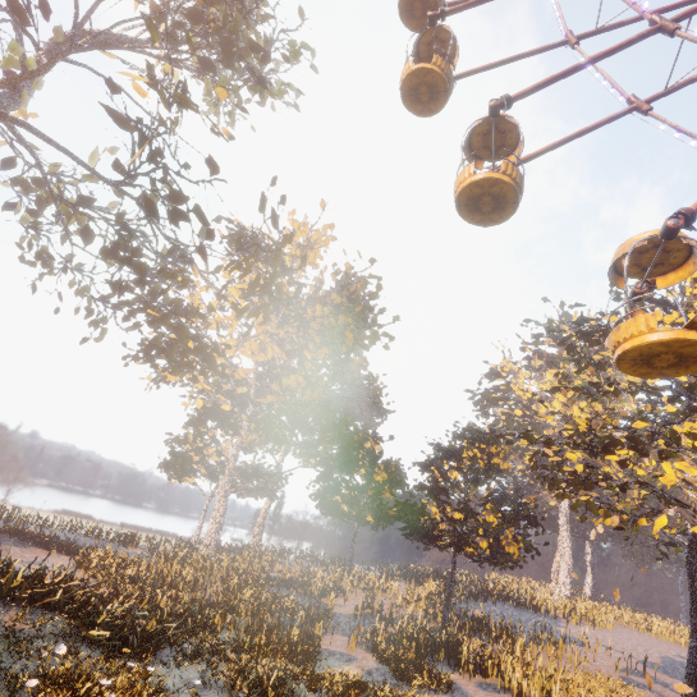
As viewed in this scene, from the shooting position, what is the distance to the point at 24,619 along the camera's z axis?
11.5 meters

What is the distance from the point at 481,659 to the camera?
1739cm

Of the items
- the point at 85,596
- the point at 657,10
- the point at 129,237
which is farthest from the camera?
the point at 129,237

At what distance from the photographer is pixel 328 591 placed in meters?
25.5

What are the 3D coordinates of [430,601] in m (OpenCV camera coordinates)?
(5.54, 17.07, 26.13)

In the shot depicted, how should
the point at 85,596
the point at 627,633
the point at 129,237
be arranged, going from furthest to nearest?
the point at 627,633, the point at 129,237, the point at 85,596

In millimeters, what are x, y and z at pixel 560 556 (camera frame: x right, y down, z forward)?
(27959, 27535, 50518)

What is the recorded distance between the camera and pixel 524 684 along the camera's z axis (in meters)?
15.4

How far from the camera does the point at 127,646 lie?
12617 millimetres

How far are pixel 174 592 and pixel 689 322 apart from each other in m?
22.9

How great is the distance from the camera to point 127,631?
495 inches

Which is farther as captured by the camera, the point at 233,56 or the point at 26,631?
the point at 233,56

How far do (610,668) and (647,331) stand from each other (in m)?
24.2

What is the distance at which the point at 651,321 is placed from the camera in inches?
275

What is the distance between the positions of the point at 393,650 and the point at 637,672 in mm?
14941

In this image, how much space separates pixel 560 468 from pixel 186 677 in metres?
17.5

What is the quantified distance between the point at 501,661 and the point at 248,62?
33.4m

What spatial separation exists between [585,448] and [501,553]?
32.0ft

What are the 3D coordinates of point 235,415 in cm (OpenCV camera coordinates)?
(-959, 592, 3566)

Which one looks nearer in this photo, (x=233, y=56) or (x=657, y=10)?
(x=657, y=10)

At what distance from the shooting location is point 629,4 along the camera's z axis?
11.1 metres

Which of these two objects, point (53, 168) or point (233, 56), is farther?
point (53, 168)

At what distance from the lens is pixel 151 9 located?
20.1 meters
